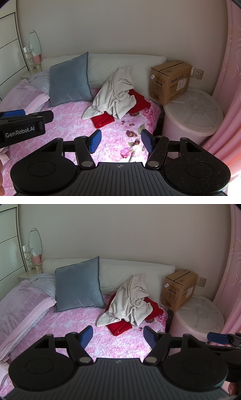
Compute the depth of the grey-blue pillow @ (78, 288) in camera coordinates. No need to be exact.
0.80 metres

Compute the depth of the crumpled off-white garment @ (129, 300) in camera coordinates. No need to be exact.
0.70 metres

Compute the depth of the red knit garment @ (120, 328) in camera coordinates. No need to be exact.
0.65 metres

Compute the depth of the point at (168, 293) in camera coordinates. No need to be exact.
0.70 metres

